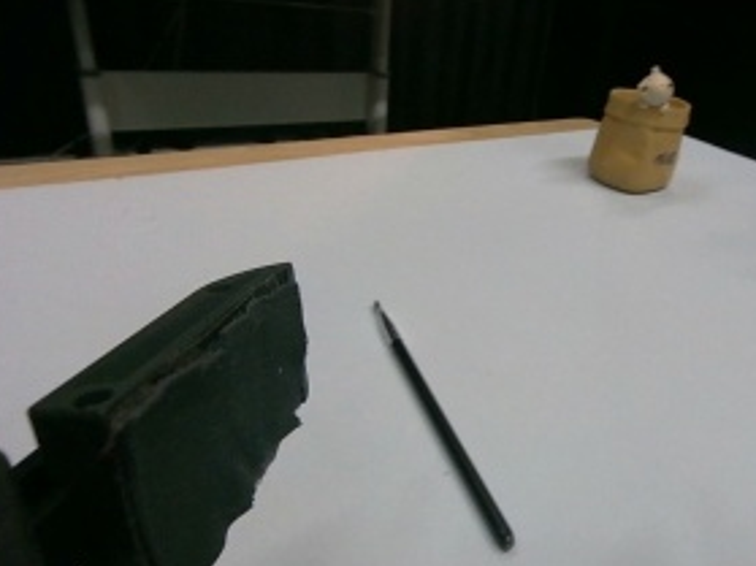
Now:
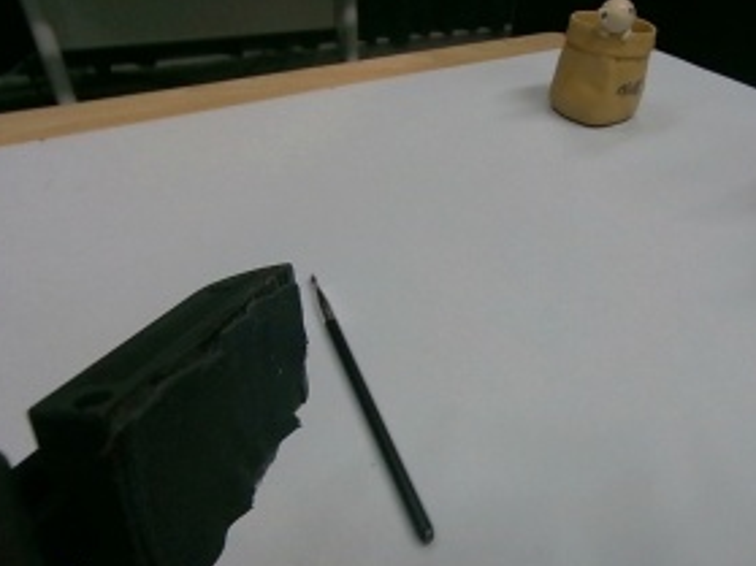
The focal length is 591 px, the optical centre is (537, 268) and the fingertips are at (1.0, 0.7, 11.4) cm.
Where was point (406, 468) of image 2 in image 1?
[482, 478]
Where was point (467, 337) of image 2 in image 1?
[529, 363]
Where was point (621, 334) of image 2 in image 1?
[675, 369]
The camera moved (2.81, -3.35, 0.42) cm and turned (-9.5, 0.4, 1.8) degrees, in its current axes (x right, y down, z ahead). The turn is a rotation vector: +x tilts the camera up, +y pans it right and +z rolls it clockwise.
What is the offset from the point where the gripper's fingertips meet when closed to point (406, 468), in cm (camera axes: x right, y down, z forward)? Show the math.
Match in image 1: (482, 478)
Lens distortion: small
Corrected for the turn = (482, 478) rotated by (9.5, -0.4, -1.8) degrees = (485, 375)
Parallax in y = 375 − 468 = -93 px
Pixels from centre = 375 − 268 = 107 px
Depth = (focal length × move down − pixels from centre × move ahead) / parallax = (591 × (-3.35) − 107 × 0.42) / (-93) = (-1979.85 − 44.94) / (-93) = -2024.79 / (-93) = 21.8 cm
Right of the camera = (x − centre x) × depth / focal length = (406 − 537) × 21.8 / 591 = -4.8 cm
Down from the camera = (y − centre y) × depth / focal length = (468 − 268) × 21.8 / 591 = 7.4 cm
Offset = (right, down, depth) − fingertips = (-4.8, 7.4, 21.8) − (1.0, 0.7, 11.4) = (-5.8, 6.7, 10.4) cm
Would the fingertips close on that exact spot? no
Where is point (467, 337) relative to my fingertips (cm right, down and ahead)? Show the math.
Match in image 1: (529, 363)
Lens distortion: small
Corrected for the turn = (529, 363) rotated by (9.5, -0.4, -1.8) degrees = (526, 264)
Parallax in y = 264 − 337 = -73 px
Pixels from centre = 264 − 268 = -4 px
Depth = (focal length × move down − pixels from centre × move ahead) / parallax = (591 × (-3.35) − (-4) × 0.42) / (-73) = (-1979.85 − (-1.68)) / (-73) = -1978.17 / (-73) = 27.1 cm
Right of the camera = (x − centre x) × depth / focal length = (467 − 537) × 27.1 / 591 = -3.2 cm
Down from the camera = (y − centre y) × depth / focal length = (337 − 268) × 27.1 / 591 = 3.2 cm
Offset = (right, down, depth) − fingertips = (-3.2, 3.2, 27.1) − (1.0, 0.7, 11.4) = (-4.2, 2.5, 15.7) cm
Would the fingertips close on that exact spot? no
